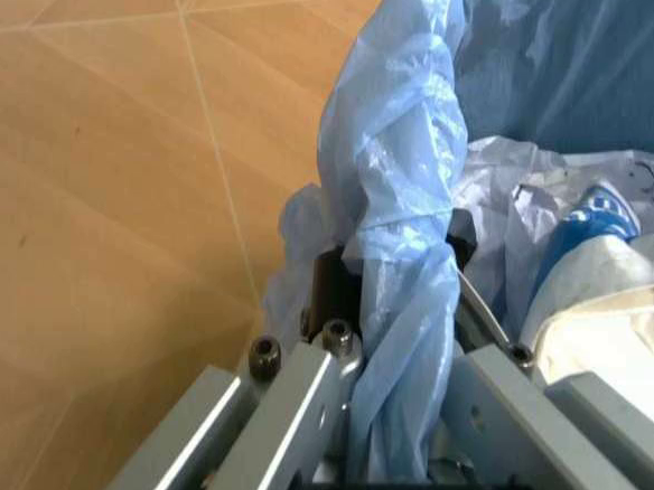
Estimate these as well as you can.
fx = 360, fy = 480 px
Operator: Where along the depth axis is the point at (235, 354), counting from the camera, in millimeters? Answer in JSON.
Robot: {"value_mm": 443}
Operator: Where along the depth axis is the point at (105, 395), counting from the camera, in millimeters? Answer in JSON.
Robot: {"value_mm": 399}
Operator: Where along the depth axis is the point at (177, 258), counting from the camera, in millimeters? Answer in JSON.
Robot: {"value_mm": 465}
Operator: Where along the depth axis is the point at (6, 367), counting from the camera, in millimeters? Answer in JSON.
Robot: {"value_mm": 388}
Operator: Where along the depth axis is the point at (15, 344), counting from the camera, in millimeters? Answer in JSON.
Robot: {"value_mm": 397}
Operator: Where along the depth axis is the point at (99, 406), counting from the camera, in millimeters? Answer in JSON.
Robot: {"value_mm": 394}
